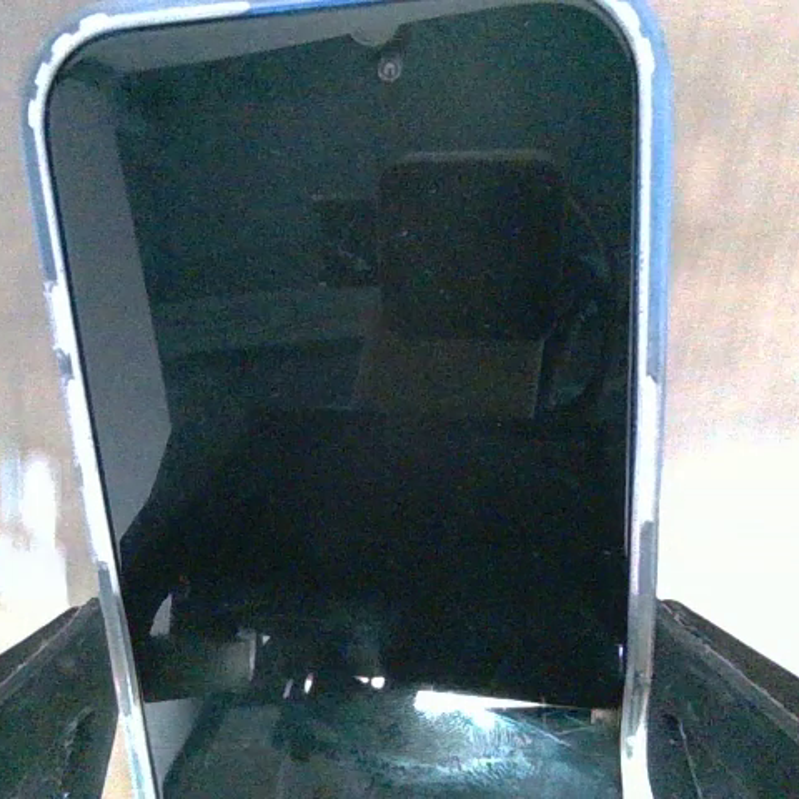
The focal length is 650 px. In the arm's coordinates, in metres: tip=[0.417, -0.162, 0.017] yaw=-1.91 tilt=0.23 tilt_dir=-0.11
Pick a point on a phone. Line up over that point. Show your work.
Phone: pixel (355, 237)
Going straight down, the gripper lands at: (375, 642)
Error right in the image ≈ -0.001 m
Error up in the image ≈ 0.057 m
Image right, in the arm's axes = (cos(yaw), sin(yaw)) = (cos(-1.91), sin(-1.91)) = (-0.333, -0.943)
Image up, in the arm's axes = (-sin(yaw), cos(yaw)) = (0.943, -0.333)
Move = error right × image right + error up × image up = -0.001 × (-0.333, -0.943) + 0.057 × (0.943, -0.333) = (0.054, -0.018) m
New position = tip + move = (0.417, -0.162) + (0.054, -0.018) = (0.471, -0.180) m
Distance to move = √(0.054² + (-0.018)²) = 0.057 m
Lined up before the move (within 0.02 m)? 0.057 ≥ 0.02, so no
